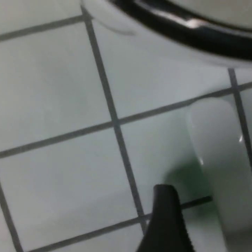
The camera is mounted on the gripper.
**Question:** Taking 2 in as the threshold, is the spot at pixel column 221, row 216 beyond it from the camera?
**Answer:** Yes

**Question:** please estimate depth for the plain white ceramic spoon at column 221, row 157
Measure in inches.
**Answer:** 4.7 in

**Question:** Give me the range from the camera to the spot at pixel column 129, row 79. Measure in inches.
**Answer:** 4.4 in

**Question:** State how much farther from the camera the spot at pixel column 78, row 194 is than the spot at pixel column 158, row 233. Measure in inches.
**Answer:** 1.0 in

